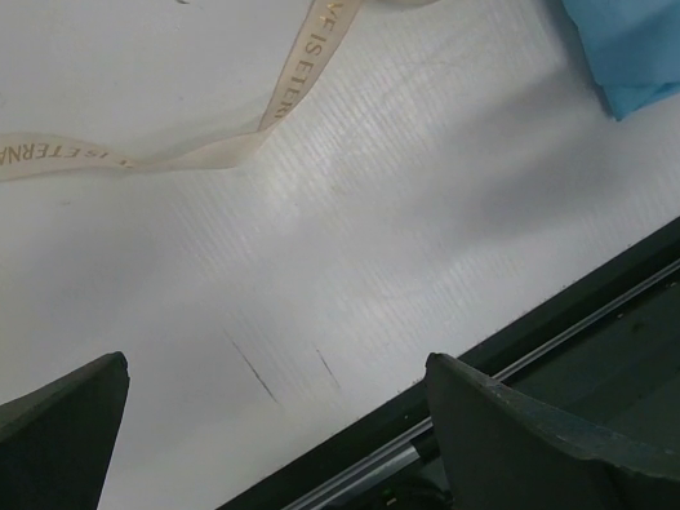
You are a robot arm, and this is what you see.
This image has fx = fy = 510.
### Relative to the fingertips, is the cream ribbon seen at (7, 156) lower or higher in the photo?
higher

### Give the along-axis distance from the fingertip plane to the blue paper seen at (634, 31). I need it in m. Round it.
0.21 meters

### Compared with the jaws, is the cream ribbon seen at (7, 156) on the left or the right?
left

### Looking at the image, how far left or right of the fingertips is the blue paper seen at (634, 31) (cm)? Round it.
right by 20 centimeters

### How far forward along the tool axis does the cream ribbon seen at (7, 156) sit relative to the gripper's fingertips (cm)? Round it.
16 centimeters

